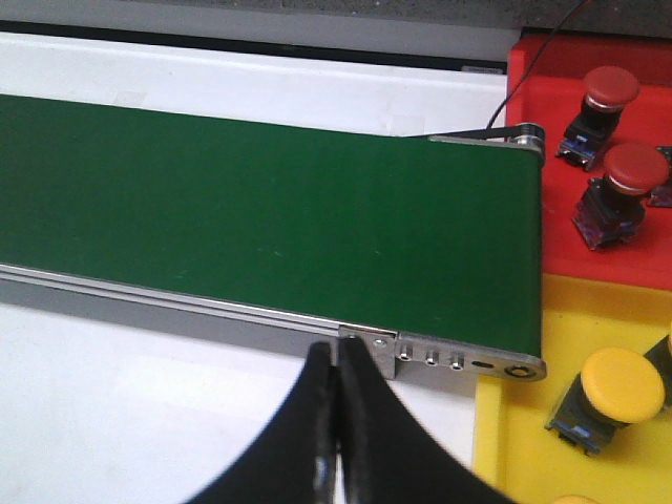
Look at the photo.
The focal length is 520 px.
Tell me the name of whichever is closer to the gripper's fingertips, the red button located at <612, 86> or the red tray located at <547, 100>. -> red button
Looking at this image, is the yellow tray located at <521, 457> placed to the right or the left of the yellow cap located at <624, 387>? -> left
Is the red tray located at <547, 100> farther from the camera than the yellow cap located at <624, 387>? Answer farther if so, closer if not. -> farther
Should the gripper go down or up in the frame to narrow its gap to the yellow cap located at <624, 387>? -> down
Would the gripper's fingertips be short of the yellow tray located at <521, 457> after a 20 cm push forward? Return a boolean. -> false
